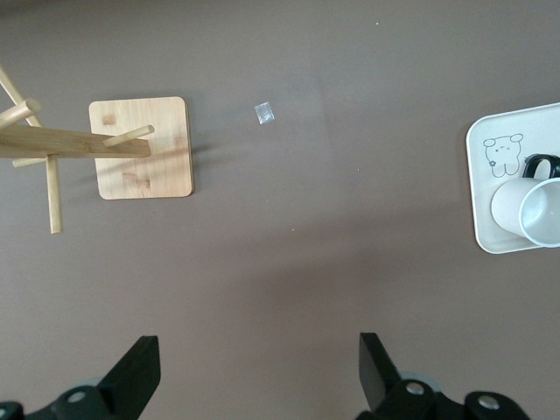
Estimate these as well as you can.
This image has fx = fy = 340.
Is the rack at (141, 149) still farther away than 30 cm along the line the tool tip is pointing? Yes.
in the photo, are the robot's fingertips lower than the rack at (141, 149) Yes.
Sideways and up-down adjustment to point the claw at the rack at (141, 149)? 21.1 cm to the left, then 13.1 cm up.
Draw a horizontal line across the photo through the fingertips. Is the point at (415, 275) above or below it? Above.
